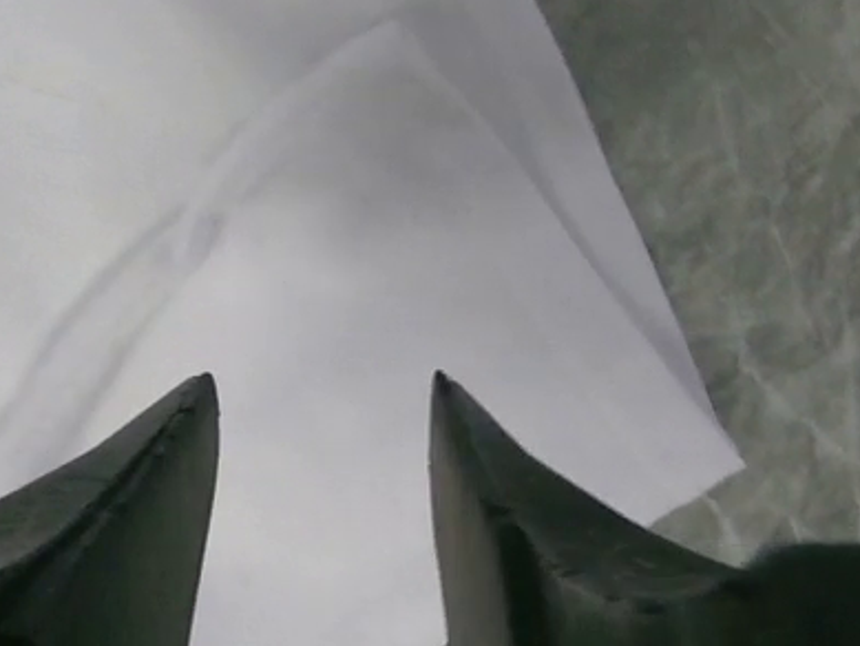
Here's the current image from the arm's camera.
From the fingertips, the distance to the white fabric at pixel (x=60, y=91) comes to 0.092 m.
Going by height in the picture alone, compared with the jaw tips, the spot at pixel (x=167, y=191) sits higher.
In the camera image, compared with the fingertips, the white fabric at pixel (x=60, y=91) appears higher.
